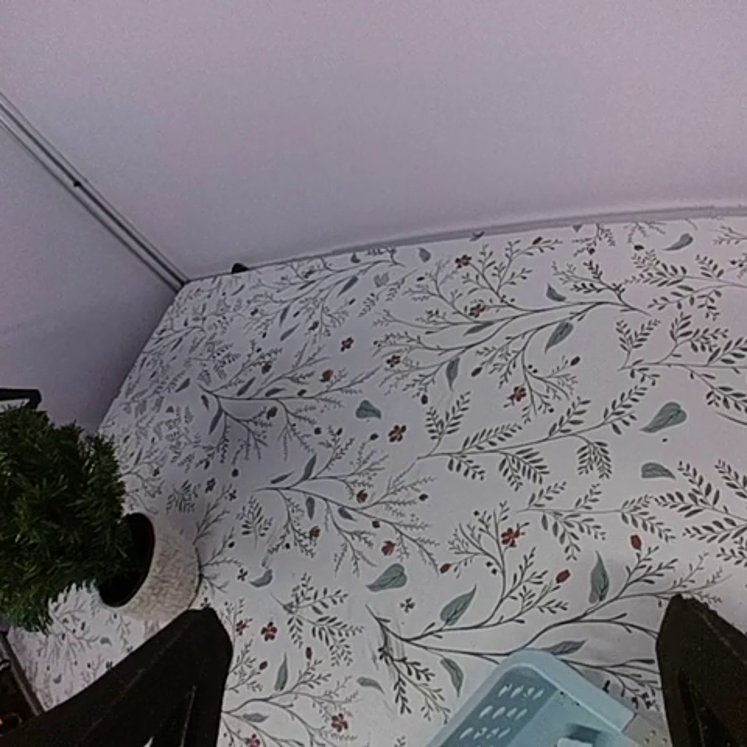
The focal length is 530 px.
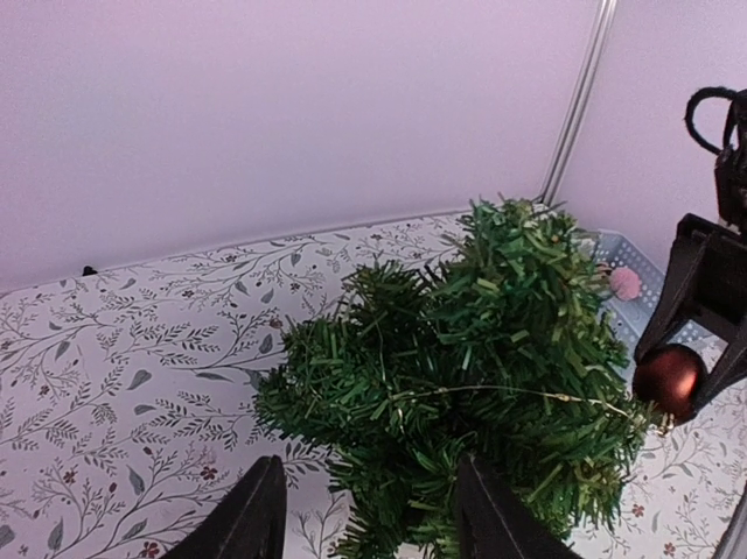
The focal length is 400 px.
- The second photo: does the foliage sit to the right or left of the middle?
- right
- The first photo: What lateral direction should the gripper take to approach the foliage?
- left
